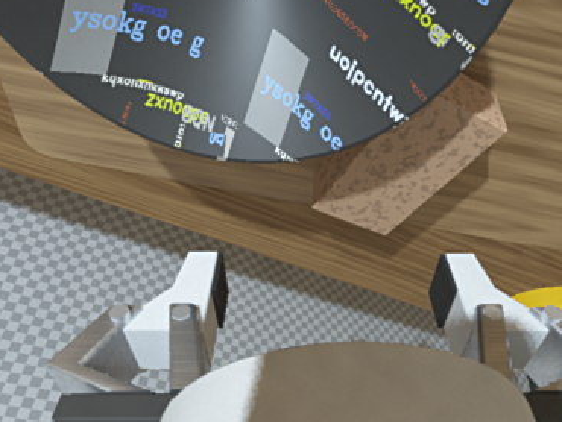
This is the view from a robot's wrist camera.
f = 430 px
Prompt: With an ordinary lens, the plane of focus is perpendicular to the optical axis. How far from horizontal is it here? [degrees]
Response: 50 degrees

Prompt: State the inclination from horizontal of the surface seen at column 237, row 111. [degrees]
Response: 45 degrees

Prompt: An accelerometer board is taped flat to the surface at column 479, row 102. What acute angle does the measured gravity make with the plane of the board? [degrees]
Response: 0 degrees

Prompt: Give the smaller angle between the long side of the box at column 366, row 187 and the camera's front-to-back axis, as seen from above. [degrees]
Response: 22 degrees

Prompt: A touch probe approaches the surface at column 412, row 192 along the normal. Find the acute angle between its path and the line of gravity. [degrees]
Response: 0 degrees

